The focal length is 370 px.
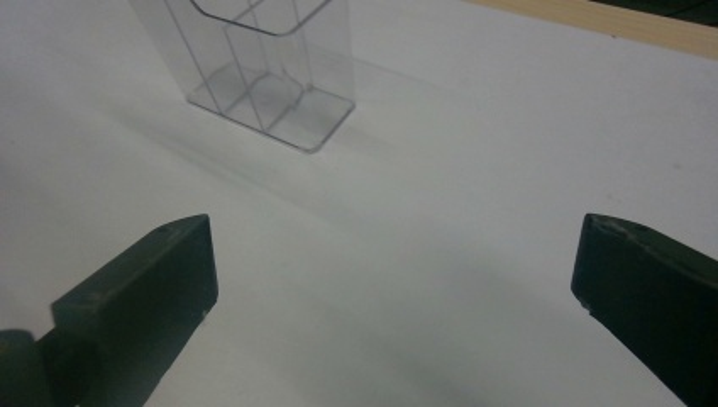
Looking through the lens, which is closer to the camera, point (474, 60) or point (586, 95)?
point (586, 95)

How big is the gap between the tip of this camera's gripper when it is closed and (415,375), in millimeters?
93

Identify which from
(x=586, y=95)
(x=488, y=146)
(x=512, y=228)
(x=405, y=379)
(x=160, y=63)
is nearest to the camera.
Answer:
(x=405, y=379)

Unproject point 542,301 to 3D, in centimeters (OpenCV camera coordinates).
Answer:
(9.3, 4.9, 18.4)

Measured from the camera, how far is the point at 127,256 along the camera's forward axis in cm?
6.7

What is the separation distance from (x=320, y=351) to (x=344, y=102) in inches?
6.45

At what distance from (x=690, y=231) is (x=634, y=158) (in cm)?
5.3

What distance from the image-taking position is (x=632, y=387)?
0.528 ft

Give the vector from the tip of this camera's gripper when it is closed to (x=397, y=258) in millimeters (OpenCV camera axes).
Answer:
(12, 24, 89)

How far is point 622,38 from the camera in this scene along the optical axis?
299mm

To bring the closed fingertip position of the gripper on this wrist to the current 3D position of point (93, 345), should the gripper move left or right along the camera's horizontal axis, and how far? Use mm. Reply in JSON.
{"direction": "left", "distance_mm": 48}

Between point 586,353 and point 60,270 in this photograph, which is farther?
point 60,270

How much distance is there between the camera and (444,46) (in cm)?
30.7

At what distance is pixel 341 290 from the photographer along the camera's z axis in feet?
0.63

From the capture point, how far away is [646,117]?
24.9cm

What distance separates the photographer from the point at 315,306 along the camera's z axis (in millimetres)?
189

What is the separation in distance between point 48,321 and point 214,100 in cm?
16.1

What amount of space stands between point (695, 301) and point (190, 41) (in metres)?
0.25

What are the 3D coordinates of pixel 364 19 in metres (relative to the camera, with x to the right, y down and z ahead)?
(0.006, -0.169, 0.338)

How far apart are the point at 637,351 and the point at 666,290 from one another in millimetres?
16

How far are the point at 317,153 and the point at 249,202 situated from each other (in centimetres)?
5.6

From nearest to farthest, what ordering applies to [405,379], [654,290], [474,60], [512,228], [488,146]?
[654,290]
[405,379]
[512,228]
[488,146]
[474,60]

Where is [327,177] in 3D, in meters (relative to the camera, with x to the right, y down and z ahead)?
(-0.020, -0.016, 0.236)

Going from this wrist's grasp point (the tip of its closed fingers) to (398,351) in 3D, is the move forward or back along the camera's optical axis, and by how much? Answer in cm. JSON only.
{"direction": "forward", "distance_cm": 6.2}

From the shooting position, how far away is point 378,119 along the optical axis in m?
0.26

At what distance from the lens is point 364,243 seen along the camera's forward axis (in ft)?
0.68

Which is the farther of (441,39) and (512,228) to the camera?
(441,39)
